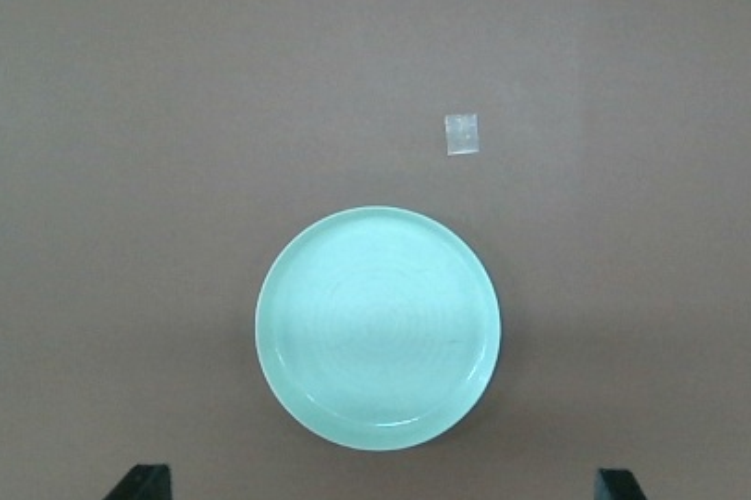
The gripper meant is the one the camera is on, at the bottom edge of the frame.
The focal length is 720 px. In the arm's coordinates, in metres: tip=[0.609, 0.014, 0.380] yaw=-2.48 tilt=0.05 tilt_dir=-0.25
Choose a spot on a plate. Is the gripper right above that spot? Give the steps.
Plate: at (378, 308)
Spot straight below the gripper: (434, 269)
Offset right in the image ≈ -0.043 m
Offset up in the image ≈ -0.029 m
Image right, in the arm's axes = (cos(yaw), sin(yaw)) = (cos(-2.48), sin(-2.48)) = (-0.789, -0.614)
Image up, in the arm's axes = (-sin(yaw), cos(yaw)) = (0.614, -0.789)
Move = offset right * image right + offset up * image up = -0.043 * (-0.789, -0.614) + (-0.029) * (0.614, -0.789) = (0.016, 0.049) m
New position = tip + move = (0.609, 0.014) + (0.016, 0.049) = (0.625, 0.063) m
Distance to move = sqrt(0.016^2 + 0.049^2) = 0.052 m
Lined up (within 0.02 m)? 0.052 >= 0.02, so no
